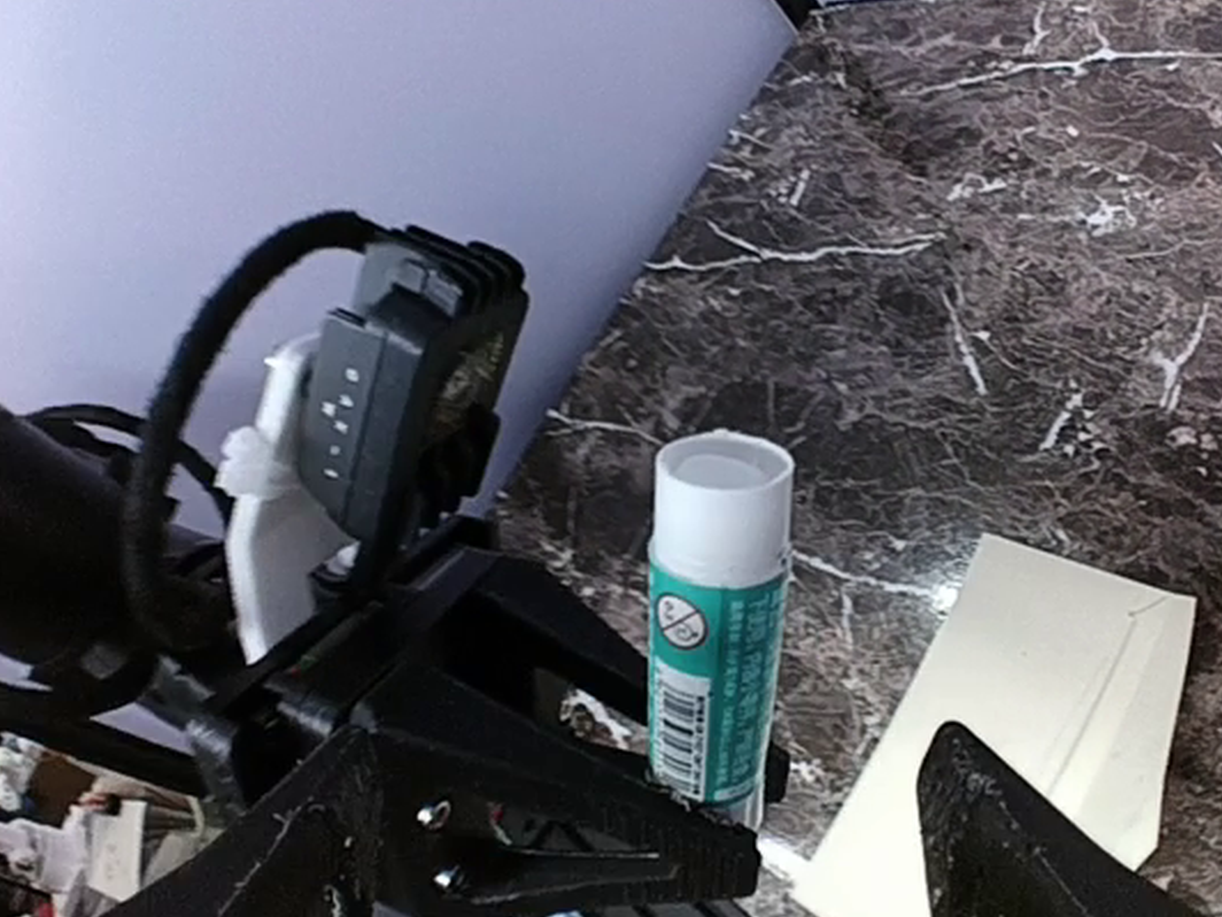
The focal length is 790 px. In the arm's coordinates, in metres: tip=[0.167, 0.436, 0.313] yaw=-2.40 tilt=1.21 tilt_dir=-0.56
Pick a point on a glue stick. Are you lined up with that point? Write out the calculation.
Glue stick: at (722, 483)
Spot straight below the gripper: (1046, 824)
Offset right in the picture ≈ 0.012 m (measured in the arm's xy plane; from this camera angle, the point appears left of the landing spot)
Offset up in the picture ≈ 0.042 m
Picture right, in the arm's axes = (cos(yaw), sin(yaw)) = (cos(-2.40), sin(-2.40)) = (-0.737, -0.675)
Picture up, in the arm's axes = (-sin(yaw), cos(yaw)) = (0.675, -0.737)
Move = offset right × picture right + offset up × picture up = 0.012 × (-0.737, -0.675) + 0.042 × (0.675, -0.737) = (0.020, -0.039) m
New position = tip + move = (0.167, 0.436) + (0.020, -0.039) = (0.187, 0.397) m
Length of the move = √(0.020² + (-0.039)²) = 0.044 m
Lined up (within 0.02 m)? 0.044 ≥ 0.02, so no
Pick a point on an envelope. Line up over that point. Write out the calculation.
Envelope: at (1060, 658)
Spot straight below the gripper: (1046, 824)
Offset right in the picture ≈ 0.021 m
Offset up in the picture ≈ 0.078 m
Picture right, in the arm's axes = (cos(yaw), sin(yaw)) = (cos(-2.40), sin(-2.40)) = (-0.737, -0.675)
Picture up, in the arm's axes = (-sin(yaw), cos(yaw)) = (0.675, -0.737)
Move = offset right × picture right + offset up × picture up = 0.021 × (-0.737, -0.675) + 0.078 × (0.675, -0.737) = (0.037, -0.072) m
New position = tip + move = (0.167, 0.436) + (0.037, -0.072) = (0.204, 0.364) m
Length of the move = √(0.037² + (-0.072)²) = 0.081 m
Lined up before moving (within 0.02 m)? 0.081 ≥ 0.02, so no
